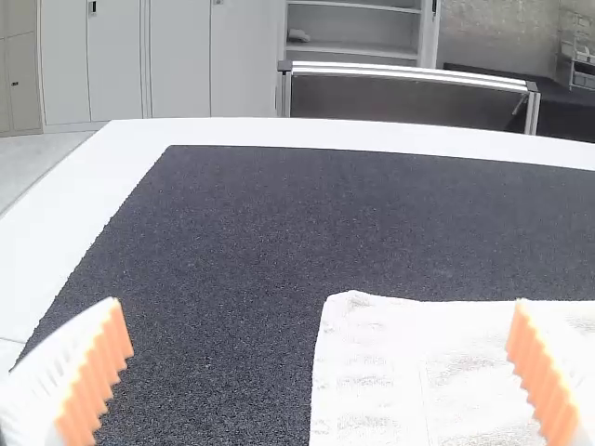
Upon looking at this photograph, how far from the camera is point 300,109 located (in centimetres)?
143.3

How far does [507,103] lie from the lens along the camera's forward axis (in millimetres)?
1436

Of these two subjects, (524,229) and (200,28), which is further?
(200,28)

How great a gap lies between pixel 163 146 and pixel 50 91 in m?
3.19

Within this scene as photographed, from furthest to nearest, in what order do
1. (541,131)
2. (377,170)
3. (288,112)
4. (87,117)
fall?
(87,117) → (541,131) → (288,112) → (377,170)

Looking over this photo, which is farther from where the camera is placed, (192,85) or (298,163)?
(192,85)

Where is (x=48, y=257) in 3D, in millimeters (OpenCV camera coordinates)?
(-324, 31, 520)

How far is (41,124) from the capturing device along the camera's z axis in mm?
3431

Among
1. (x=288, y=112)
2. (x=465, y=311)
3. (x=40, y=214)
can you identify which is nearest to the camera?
(x=465, y=311)

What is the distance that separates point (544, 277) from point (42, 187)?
733 millimetres

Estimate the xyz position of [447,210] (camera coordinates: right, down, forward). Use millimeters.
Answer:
(166, -29, 673)

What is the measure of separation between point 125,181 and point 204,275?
1.029 feet

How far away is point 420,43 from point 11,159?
10.060 ft

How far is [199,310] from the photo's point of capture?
1.477 feet

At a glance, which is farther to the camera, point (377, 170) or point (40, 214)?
point (377, 170)

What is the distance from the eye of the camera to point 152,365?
378mm

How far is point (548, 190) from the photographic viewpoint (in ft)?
2.53

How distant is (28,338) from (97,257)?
5.83 inches

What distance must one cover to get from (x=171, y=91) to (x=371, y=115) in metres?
2.37

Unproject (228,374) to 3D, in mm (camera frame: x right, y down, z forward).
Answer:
(-74, 111, 378)

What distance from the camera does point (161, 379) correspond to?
1.197 feet

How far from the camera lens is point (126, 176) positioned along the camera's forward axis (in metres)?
0.75

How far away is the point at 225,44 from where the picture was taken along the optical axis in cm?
324.9
